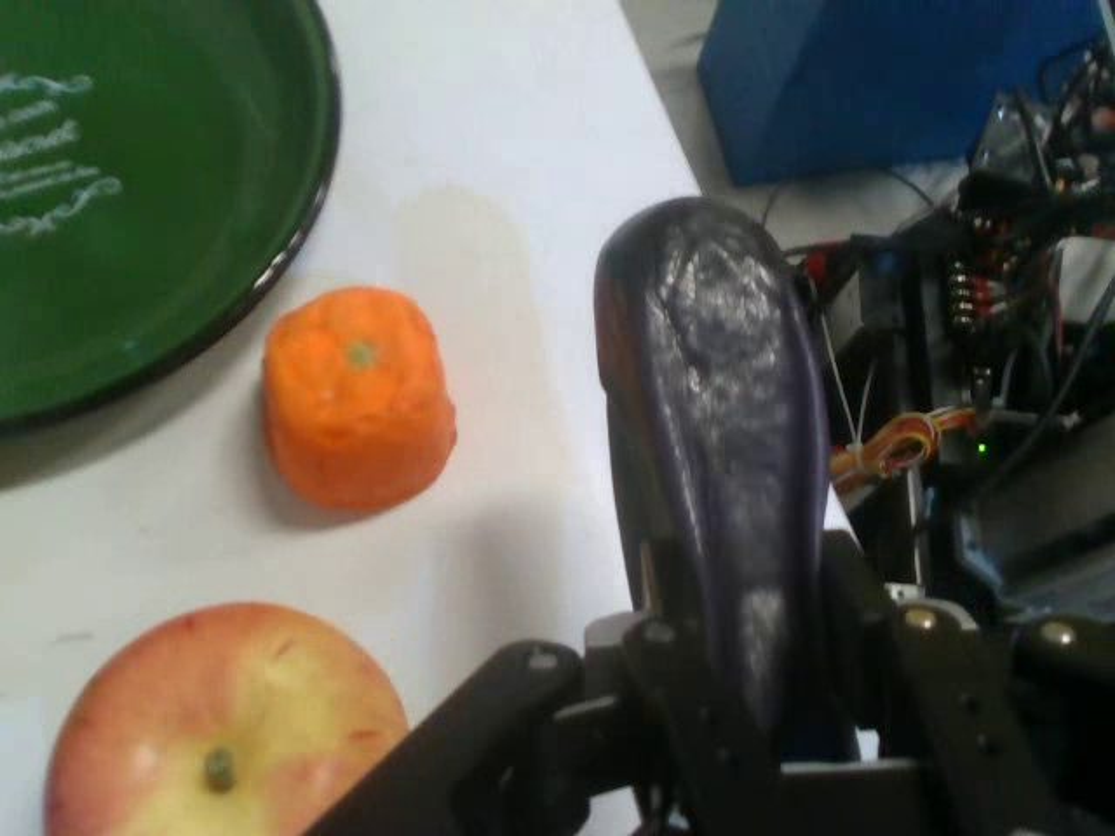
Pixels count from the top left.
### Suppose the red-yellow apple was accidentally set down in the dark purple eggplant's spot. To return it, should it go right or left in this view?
Left

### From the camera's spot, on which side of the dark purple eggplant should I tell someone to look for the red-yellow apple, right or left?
Left

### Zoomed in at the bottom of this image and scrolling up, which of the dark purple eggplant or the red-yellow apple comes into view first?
The red-yellow apple

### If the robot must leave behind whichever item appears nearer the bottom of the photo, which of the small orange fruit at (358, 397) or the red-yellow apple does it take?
The small orange fruit

